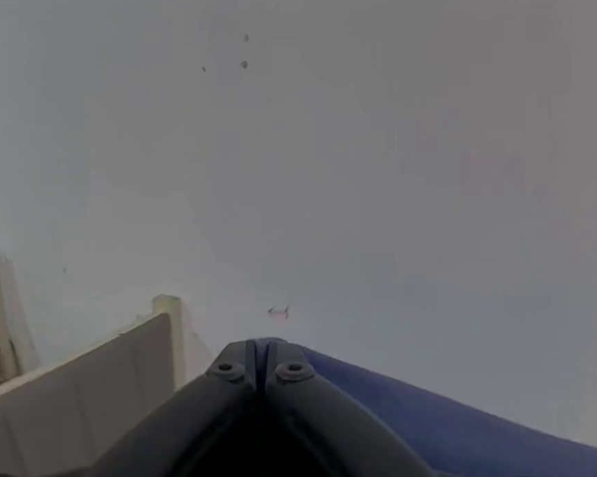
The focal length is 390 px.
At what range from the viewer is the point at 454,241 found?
71.2cm

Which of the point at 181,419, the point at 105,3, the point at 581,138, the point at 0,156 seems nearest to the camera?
the point at 181,419

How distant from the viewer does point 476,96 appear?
64.2 centimetres

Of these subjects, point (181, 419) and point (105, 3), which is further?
point (105, 3)

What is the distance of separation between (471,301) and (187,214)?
0.649m

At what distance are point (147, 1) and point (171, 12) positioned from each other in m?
0.097

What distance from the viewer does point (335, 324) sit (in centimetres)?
82.3

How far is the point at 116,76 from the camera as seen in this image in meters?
0.892

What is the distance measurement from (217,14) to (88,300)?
2.953ft

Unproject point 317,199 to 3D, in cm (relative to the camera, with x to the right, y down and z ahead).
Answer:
(3.8, -7.7, 78.5)

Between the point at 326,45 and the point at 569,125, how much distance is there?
0.500 meters

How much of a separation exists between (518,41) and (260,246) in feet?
2.193

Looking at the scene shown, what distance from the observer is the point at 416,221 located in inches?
28.68

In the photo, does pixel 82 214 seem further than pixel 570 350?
Yes

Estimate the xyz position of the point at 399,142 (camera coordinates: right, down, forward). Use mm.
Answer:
(194, -177, 708)

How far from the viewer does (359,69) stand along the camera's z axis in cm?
70.1

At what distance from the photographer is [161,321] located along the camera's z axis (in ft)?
2.892

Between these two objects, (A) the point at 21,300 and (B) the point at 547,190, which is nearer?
(B) the point at 547,190

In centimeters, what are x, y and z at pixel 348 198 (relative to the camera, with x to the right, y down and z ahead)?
(9.9, -7.7, 76.3)

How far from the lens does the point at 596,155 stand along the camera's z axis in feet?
1.927

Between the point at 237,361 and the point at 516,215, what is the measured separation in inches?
27.92

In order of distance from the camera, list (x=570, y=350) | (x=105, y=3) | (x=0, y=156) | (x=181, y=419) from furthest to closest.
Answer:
(x=0, y=156)
(x=105, y=3)
(x=570, y=350)
(x=181, y=419)

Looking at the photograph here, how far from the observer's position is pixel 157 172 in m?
0.902
